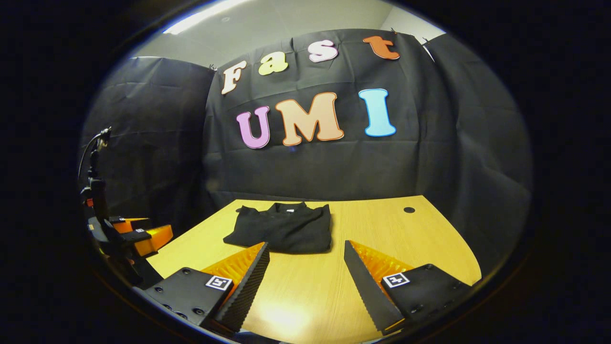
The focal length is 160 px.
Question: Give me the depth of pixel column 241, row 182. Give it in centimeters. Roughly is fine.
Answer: I'd say 109 centimeters.

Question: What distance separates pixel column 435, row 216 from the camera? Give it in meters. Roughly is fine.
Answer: That's 0.43 meters.

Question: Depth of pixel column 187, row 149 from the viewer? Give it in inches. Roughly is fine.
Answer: 37 inches from the camera.

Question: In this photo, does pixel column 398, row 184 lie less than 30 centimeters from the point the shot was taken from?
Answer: no

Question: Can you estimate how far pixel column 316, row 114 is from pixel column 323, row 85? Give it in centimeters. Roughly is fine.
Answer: Estimated: 21 centimeters.

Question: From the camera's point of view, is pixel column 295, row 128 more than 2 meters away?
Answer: no

